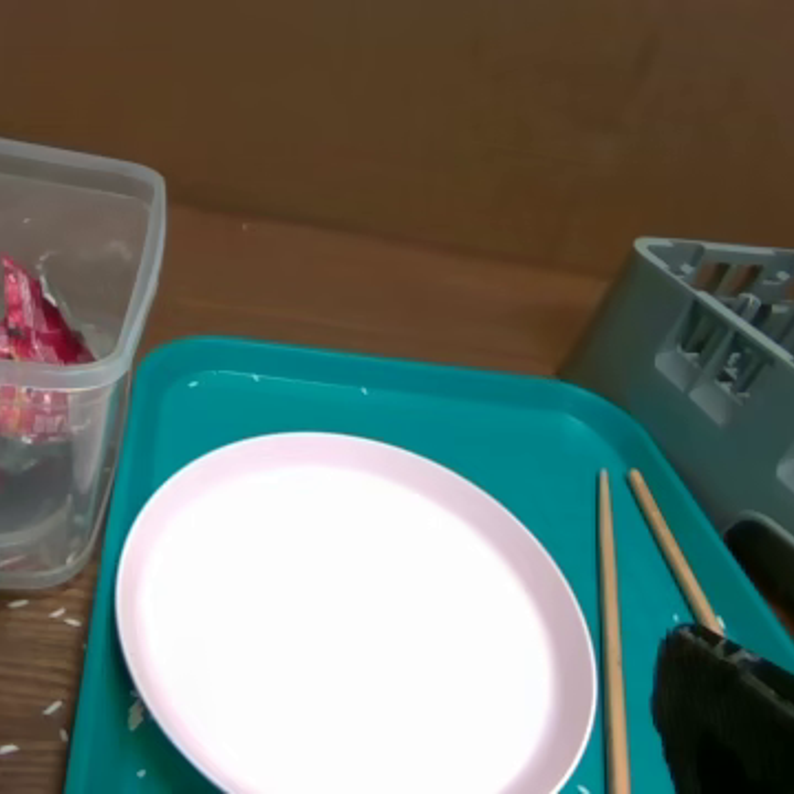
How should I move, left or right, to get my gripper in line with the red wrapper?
left
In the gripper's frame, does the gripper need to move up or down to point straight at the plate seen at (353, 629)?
down
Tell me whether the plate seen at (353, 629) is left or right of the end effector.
right
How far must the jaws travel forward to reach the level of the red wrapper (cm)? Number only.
13.1
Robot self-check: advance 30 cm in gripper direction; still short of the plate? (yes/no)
No.
